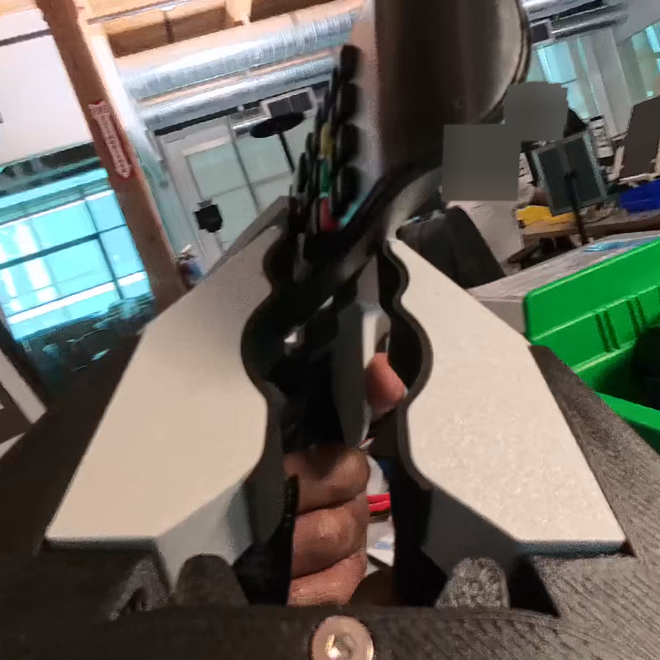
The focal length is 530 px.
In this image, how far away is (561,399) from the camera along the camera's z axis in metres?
0.085

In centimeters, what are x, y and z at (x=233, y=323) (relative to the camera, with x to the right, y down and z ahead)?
(-1.8, -0.2, 9.9)

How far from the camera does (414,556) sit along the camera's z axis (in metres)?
0.227

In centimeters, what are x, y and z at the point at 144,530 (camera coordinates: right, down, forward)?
(-2.2, 2.4, 6.7)

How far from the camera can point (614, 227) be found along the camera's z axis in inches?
89.62

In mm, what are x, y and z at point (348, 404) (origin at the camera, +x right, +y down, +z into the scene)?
(7, 25, 186)

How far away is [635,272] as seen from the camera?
12.36 inches

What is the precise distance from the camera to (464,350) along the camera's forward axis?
3.70 inches

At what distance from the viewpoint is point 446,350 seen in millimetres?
94

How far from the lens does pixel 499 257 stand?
2406 mm

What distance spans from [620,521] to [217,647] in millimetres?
50

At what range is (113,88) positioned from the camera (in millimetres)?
3833

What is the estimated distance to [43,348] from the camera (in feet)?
15.221
